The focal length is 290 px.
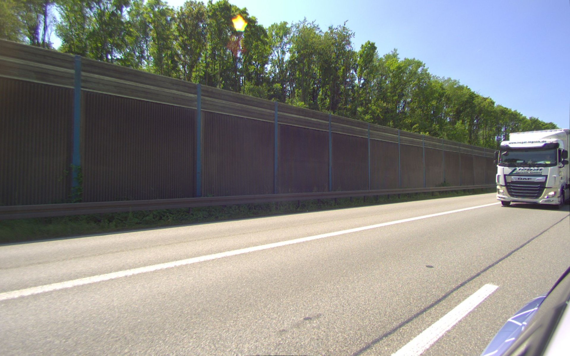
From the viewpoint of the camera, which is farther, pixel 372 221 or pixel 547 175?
pixel 547 175

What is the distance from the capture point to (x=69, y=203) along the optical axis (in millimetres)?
8897

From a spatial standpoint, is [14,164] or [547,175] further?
[547,175]

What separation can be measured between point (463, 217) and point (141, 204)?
1127 centimetres

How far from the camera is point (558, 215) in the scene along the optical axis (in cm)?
1152

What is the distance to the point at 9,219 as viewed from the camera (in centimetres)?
703

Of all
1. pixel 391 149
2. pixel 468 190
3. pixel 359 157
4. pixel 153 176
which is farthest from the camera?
pixel 468 190

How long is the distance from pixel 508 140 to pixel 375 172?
7.24 m

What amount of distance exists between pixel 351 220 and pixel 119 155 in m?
8.10

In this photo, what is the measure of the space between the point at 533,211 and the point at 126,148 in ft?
55.4

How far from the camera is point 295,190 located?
14942 millimetres

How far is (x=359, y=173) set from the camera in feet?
61.1

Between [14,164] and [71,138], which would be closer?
[14,164]

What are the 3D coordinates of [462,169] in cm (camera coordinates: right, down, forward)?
(1839, -52, 2983)

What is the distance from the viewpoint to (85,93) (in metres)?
9.27

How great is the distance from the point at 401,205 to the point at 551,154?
766 cm

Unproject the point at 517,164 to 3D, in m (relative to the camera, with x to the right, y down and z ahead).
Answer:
(12.10, -0.52, 15.05)

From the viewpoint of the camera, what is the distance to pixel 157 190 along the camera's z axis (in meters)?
10.6

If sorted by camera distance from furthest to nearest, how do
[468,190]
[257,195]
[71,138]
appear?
[468,190] > [257,195] > [71,138]

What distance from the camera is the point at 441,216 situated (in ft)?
36.9

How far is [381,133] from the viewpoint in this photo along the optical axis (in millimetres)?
20539

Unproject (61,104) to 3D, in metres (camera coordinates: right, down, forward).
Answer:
(-6.61, -2.04, 8.86)

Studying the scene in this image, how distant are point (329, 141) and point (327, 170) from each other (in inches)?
63.5
